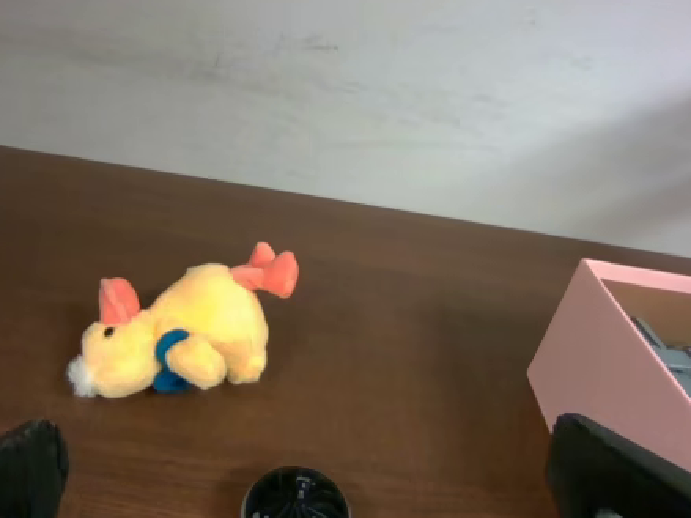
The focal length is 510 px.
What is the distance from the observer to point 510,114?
0.582 m

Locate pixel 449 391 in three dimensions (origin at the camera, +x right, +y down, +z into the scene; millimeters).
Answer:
(72, 93, 364)

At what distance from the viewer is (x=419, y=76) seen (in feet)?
1.847

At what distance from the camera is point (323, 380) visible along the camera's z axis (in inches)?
13.75

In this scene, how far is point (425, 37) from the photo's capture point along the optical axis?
21.41 inches

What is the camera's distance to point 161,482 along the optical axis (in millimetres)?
258

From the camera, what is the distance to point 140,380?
290 mm

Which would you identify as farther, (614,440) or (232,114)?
(232,114)

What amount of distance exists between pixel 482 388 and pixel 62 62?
1.819ft

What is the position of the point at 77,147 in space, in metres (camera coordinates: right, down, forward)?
(-0.327, -0.136, 0.601)

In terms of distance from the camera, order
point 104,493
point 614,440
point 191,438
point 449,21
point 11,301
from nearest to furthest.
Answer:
point 614,440 < point 104,493 < point 191,438 < point 11,301 < point 449,21

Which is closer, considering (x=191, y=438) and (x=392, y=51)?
(x=191, y=438)

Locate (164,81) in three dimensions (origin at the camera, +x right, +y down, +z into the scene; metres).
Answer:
(-0.205, -0.201, 0.566)

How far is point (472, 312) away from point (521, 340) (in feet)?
0.154

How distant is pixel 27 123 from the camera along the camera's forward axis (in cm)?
58.8

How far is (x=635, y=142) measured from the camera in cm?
59.5

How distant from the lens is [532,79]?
564 millimetres

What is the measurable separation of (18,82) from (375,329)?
50.4 centimetres

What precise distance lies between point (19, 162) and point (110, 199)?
14.5cm

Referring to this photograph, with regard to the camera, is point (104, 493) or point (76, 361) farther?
point (76, 361)

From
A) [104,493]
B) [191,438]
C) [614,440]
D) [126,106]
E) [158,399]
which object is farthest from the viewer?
[126,106]

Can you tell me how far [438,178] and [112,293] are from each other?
1.385ft

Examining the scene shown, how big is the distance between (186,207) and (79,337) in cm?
23.2
